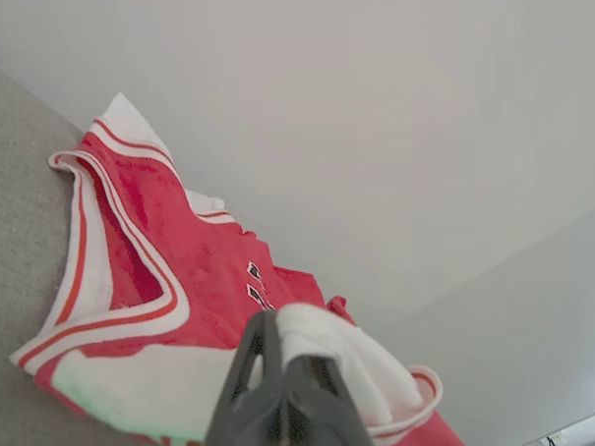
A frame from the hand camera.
What is the depth value of point [473, 105]?
[A] 59.5cm
[B] 27.9cm
[A] 59.5cm
What is the depth value of point [594, 87]?
[A] 120.4cm
[B] 14.9cm
[C] 29.9cm
[D] 60.0cm
[D] 60.0cm
What is the depth value of point [388, 73]?
[A] 54.9cm
[B] 31.6cm
[A] 54.9cm
